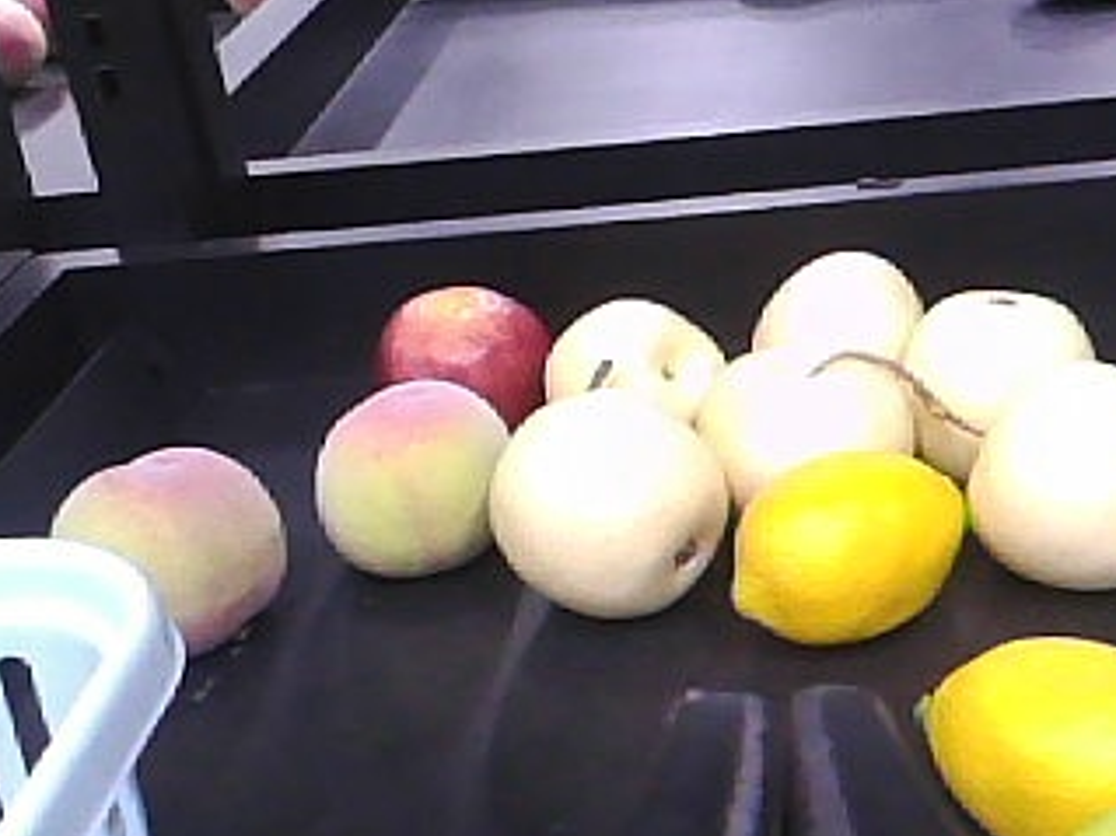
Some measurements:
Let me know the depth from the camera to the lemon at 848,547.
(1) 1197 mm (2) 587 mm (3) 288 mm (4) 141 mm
2
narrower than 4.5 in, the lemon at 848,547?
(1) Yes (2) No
1
